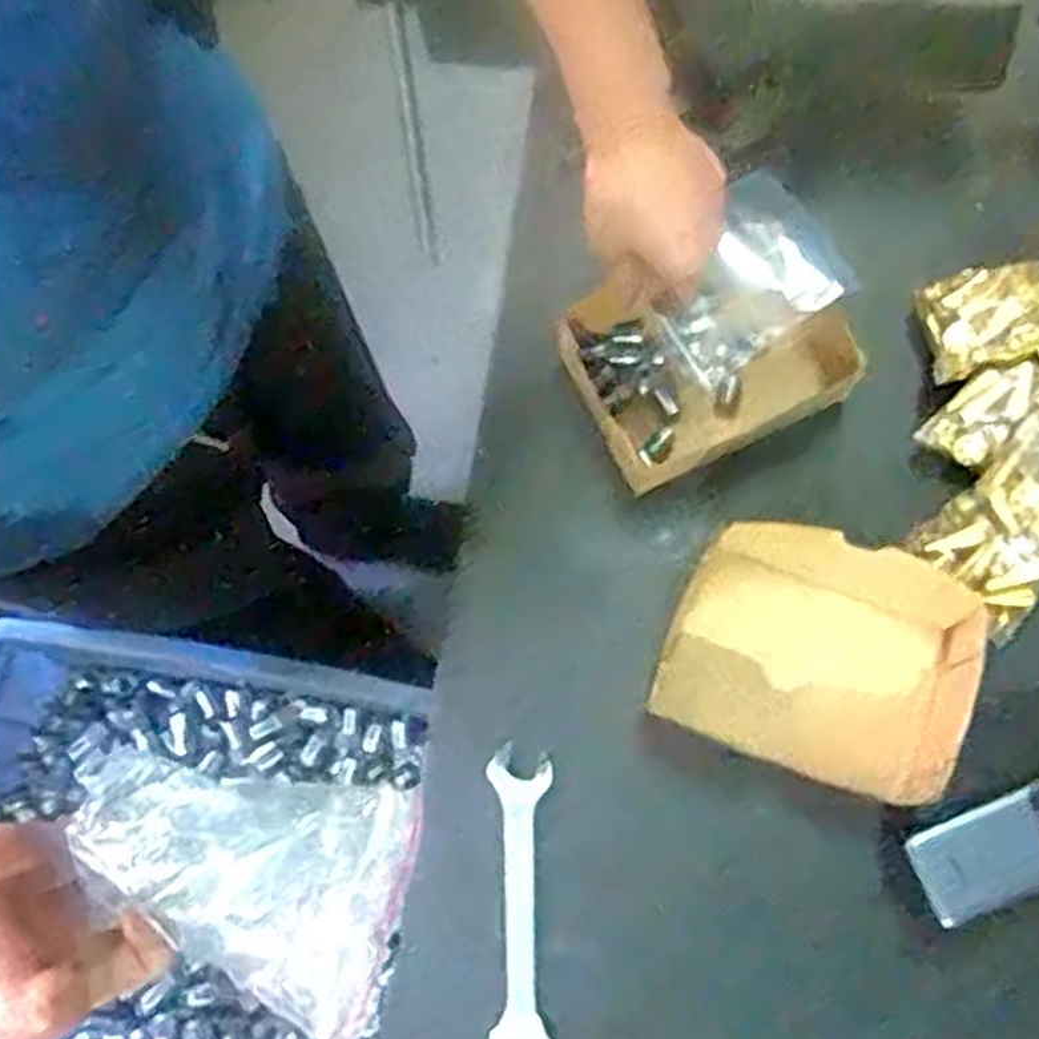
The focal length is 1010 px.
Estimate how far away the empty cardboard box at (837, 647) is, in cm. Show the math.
Opposite edges: (675, 606), (975, 705)
True size: about 18.6 cm
Size in pixels = sqrt((975 - 675)^2 + (705 - 606)^2) = 316 px
Distance from the camera = focal length * true size / size in pixels = 1010 * 18.6 / 316 = 59.4 cm
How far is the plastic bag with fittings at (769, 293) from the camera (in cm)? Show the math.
Opposite edges: (666, 352), (827, 231)
True size: about 12.8 cm
Size in pixels = sqrt((827 - 666)^2 + (352 - 231)^2) = 201 px
Distance from the camera = focal length * true size / size in pixels = 1010 * 12.8 / 201 = 64.3 cm
